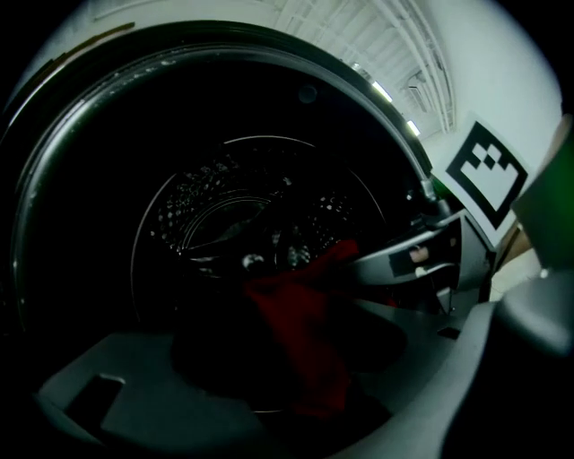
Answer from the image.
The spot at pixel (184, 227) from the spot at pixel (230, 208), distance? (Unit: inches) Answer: Straight-line distance, the spot at pixel (184, 227) to the spot at pixel (230, 208): 6.6in.
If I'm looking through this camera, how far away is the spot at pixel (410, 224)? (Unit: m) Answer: The z-distance from the camera to the spot at pixel (410, 224) is 0.168m.
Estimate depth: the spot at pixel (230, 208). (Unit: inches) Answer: From the lens, the spot at pixel (230, 208) is about 18.3in away.
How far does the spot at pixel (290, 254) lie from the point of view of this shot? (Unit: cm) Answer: The spot at pixel (290, 254) lies at roughly 50.2cm from the camera.
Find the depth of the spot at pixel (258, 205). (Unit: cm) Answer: The spot at pixel (258, 205) is at a depth of 51.2cm.
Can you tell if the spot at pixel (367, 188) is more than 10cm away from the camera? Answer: Yes.
